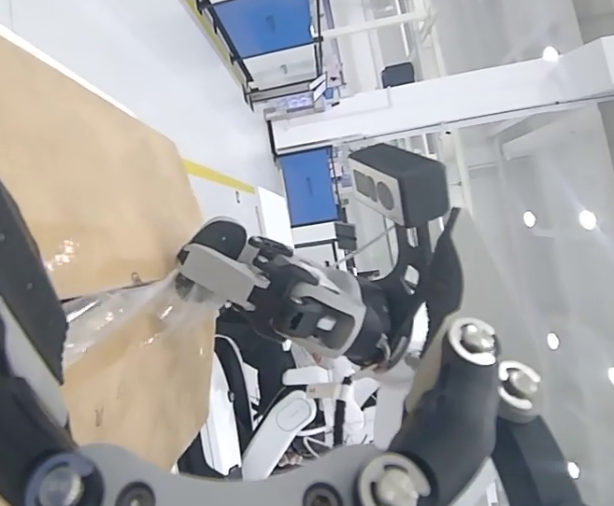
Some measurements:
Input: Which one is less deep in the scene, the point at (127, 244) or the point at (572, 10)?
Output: point at (127, 244)
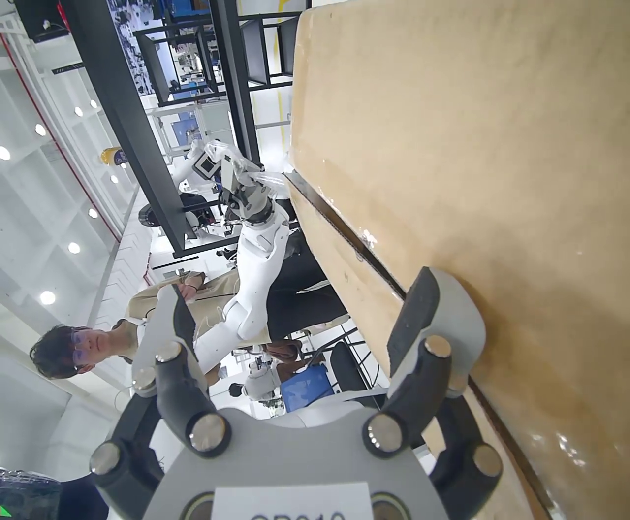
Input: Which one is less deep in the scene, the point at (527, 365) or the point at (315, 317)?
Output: point at (527, 365)
